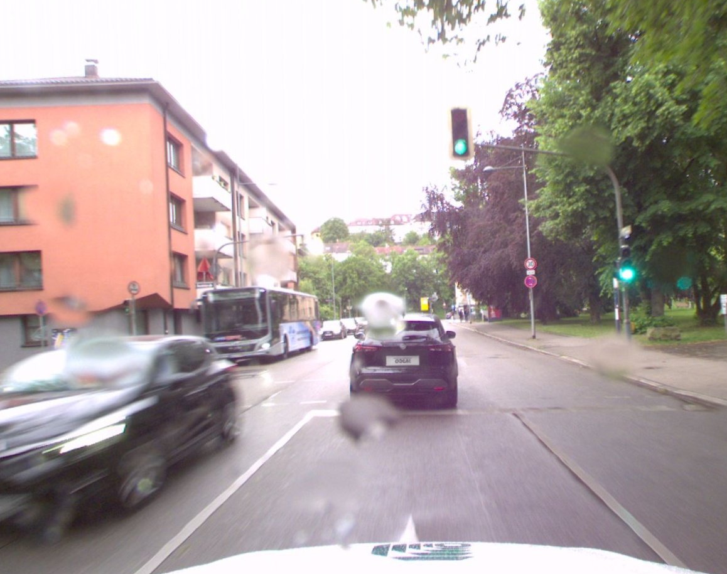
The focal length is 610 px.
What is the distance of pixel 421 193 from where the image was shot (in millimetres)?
55457

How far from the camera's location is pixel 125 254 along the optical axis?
2688 centimetres

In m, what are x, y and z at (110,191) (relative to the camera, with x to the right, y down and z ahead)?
(-10.58, -3.93, 27.00)

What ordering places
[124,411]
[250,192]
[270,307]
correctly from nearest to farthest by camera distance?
[124,411], [270,307], [250,192]

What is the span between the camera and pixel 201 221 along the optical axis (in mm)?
36860

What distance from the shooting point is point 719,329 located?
77.4 ft

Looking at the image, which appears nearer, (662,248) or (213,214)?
(662,248)

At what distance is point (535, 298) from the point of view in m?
44.7

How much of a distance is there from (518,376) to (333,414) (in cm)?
675

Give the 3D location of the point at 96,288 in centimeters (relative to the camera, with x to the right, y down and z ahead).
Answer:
(-1113, 10, 2682)

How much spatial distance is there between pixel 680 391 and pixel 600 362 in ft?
20.6

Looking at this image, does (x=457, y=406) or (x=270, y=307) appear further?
(x=270, y=307)

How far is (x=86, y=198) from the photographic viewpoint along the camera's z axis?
88.6 ft

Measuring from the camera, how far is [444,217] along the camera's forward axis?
194ft

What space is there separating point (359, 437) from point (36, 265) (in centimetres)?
2434

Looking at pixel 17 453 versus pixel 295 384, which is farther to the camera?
pixel 295 384

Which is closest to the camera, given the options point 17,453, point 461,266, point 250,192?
point 17,453

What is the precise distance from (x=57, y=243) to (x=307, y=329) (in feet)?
37.1

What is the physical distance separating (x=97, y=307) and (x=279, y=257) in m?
32.2

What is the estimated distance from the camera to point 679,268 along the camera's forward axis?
80.9 ft

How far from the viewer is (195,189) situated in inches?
1285

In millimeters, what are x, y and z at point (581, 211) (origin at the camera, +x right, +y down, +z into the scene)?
(8746, -2985, 23746)

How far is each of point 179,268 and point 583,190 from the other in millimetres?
19643
